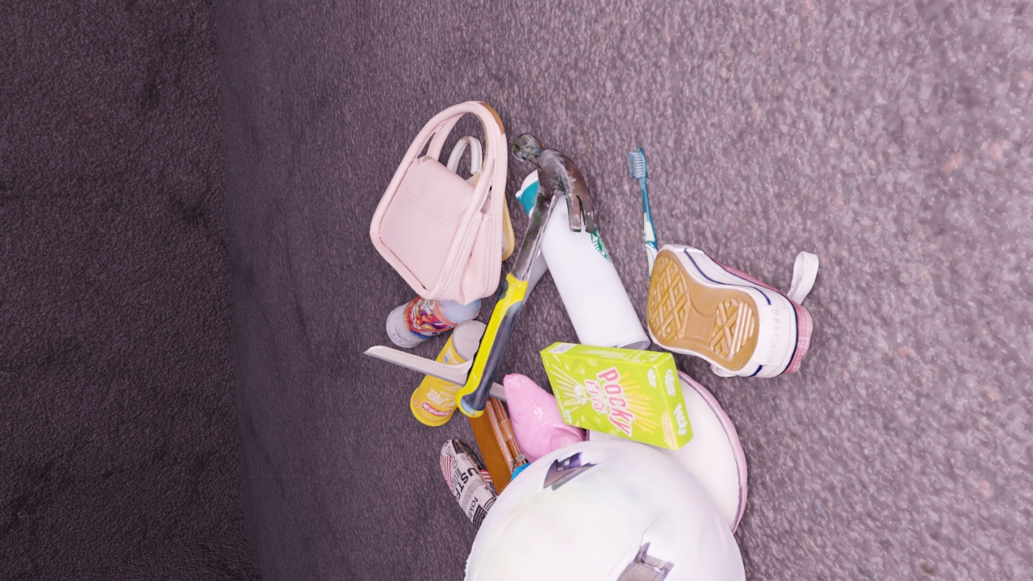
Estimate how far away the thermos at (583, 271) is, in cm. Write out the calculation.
Edges: (534, 171), (617, 347)
Actual span parallel to the image plane ≈ 20.7 cm
Span in the image = sqrt((617 - 534)^2 + (347 - 171)^2) = 195 px
Focal length ≈ 740 px
Depth = focal length * actual span / span in the image = 740 * 20.7 / 195 = 78.6 cm
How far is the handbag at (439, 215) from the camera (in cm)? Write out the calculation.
Edges: (469, 101), (458, 303)
Actual span parallel to the image plane ≈ 25.0 cm
Span in the image = sqrt((469 - 458)^2 + (303 - 101)^2) = 202 px
Depth = focal length * actual span / span in the image = 740 * 25.0 / 202 = 91.6 cm
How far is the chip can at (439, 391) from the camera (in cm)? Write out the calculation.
Edges: (481, 322), (421, 422)
Actual span parallel to the image plane ≈ 17.4 cm
Span in the image = sqrt((481 - 421)^2 + (422 - 322)^2) = 117 px
Depth = focal length * actual span / span in the image = 740 * 17.4 / 117 = 110.1 cm
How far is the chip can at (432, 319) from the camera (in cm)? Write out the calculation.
Edges: (391, 340), (480, 300)
Actual span parallel to the image plane ≈ 15.0 cm
Span in the image = sqrt((480 - 391)^2 + (340 - 300)^2) = 98 px
Depth = focal length * actual span / span in the image = 740 * 15.0 / 98 = 113.3 cm
